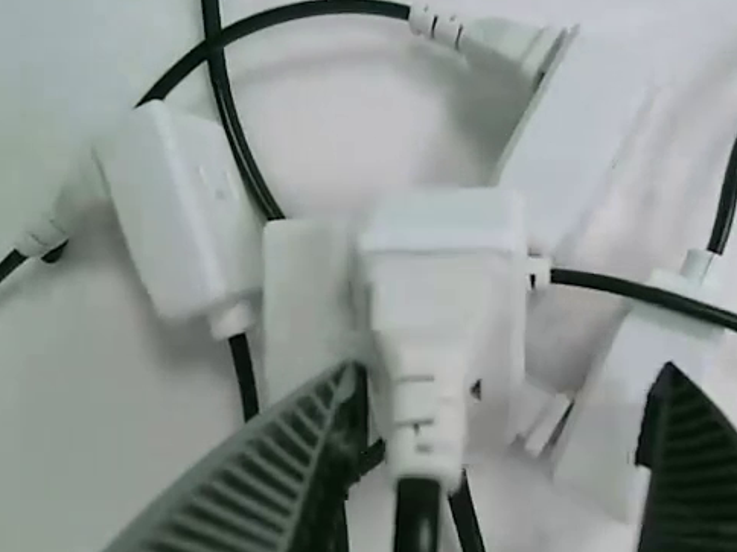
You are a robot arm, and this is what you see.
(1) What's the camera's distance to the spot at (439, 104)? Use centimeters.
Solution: Roughly 17.7 centimeters from the viewpoint.
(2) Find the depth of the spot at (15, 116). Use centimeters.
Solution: It's about 20.2 centimeters away.
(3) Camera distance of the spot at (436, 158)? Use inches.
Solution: Somewhere near 6.9 inches.
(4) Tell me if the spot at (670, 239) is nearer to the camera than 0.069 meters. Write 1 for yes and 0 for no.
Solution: 0
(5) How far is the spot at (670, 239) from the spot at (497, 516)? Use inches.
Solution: Best guess: 3.1 inches.
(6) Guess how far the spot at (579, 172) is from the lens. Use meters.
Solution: It's roughly 0.148 meters from the lens.
